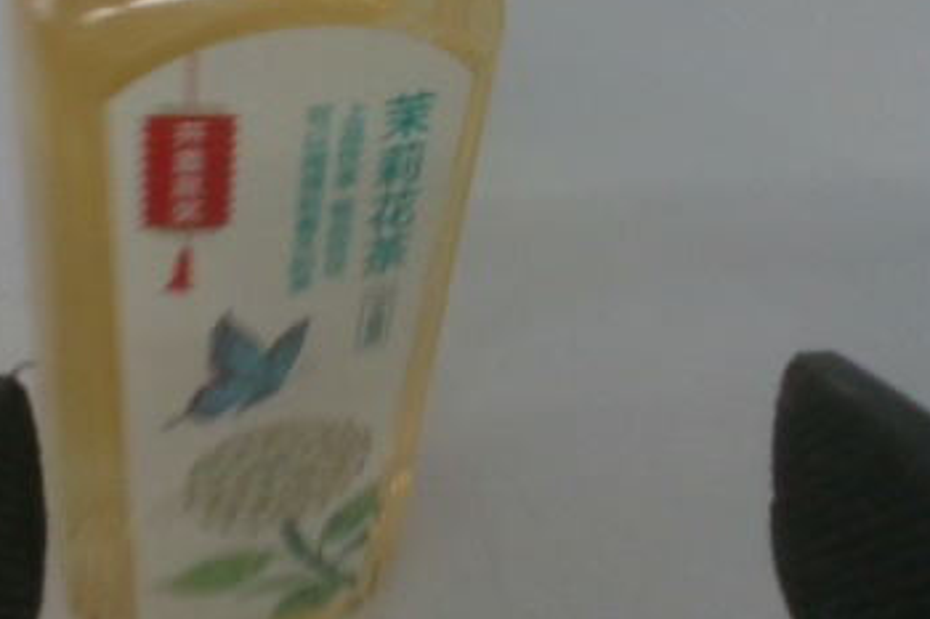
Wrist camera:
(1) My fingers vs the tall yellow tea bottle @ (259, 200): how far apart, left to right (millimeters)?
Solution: Left 17 mm.
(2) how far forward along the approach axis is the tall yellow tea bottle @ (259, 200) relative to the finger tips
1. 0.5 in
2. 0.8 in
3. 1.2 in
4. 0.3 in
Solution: 3. 1.2 in
